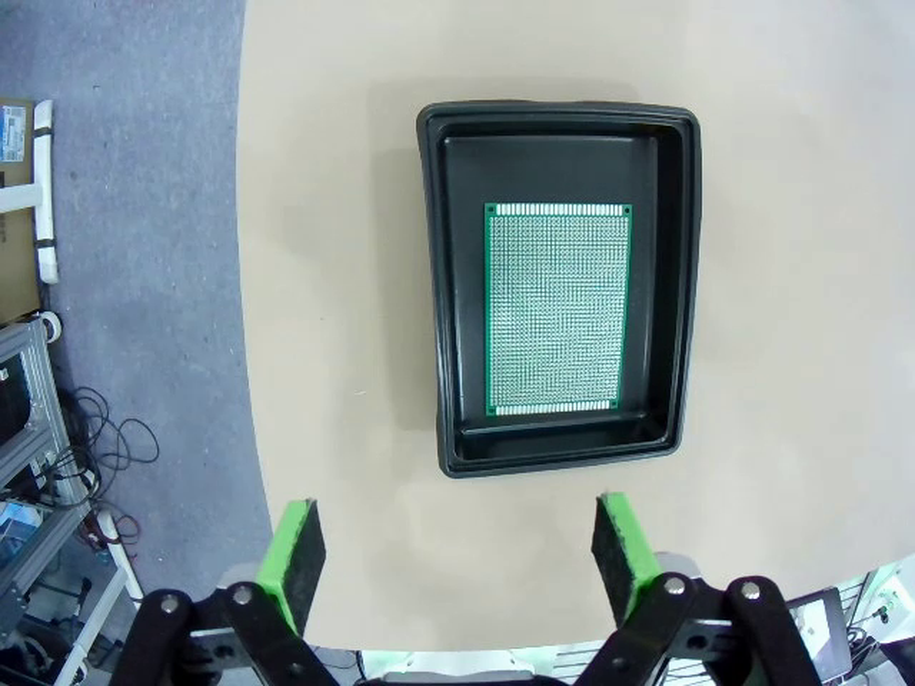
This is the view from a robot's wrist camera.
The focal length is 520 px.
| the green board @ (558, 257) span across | 78 millimeters |
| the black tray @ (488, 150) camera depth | 243 millimeters |
